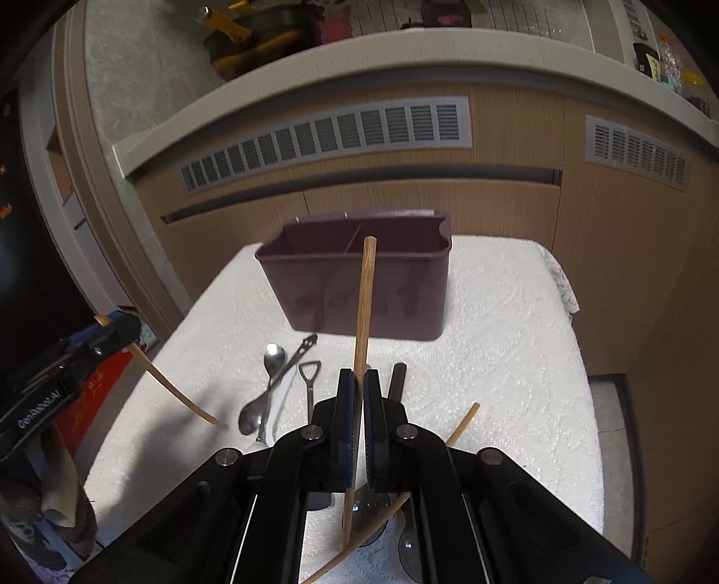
Now find how far the point at [588, 309] is from the point at [459, 273].
1. 3.8 inches
2. 7.5 inches
3. 14.7 inches
4. 1.9 inches
=> 3
camera to the point at [372, 148] distance pls
1. 9.8 inches
2. 14.8 inches
=> 2
Which is more close to camera, the point at [588, 309] or the point at [200, 111]?
1. the point at [200, 111]
2. the point at [588, 309]
=> 1
Farther one, the point at [348, 357] or the point at [168, 224]?
1. the point at [348, 357]
2. the point at [168, 224]
=> 2
8 inches — is the point at [459, 273] closer than that to the camera?
1. Yes
2. No
=> 2
Q: distance between the point at [229, 344] and the point at [168, 224]?
1. 11.2 inches
2. 35.2 inches
3. 6.3 inches
4. 19.8 inches
=> 4
How much is the distance from the point at [200, 111] to the point at [372, 148]?
1. 13.0 inches
2. 6.5 inches
=> 1
